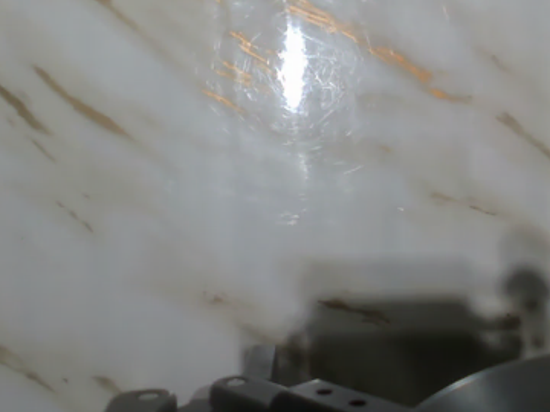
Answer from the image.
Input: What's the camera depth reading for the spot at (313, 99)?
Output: Somewhere near 16.7 inches.
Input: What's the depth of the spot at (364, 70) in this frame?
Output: Somewhere near 16.6 inches.
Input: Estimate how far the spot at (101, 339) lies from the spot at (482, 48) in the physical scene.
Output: Approximately 11.6 inches.
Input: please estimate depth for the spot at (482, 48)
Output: Estimated at 16.5 inches.
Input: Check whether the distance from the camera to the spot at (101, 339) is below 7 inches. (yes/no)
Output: no
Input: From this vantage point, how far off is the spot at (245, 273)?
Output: 16.9 inches from the camera.
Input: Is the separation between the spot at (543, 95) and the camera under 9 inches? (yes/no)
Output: no
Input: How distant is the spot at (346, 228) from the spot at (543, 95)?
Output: 5.8 inches
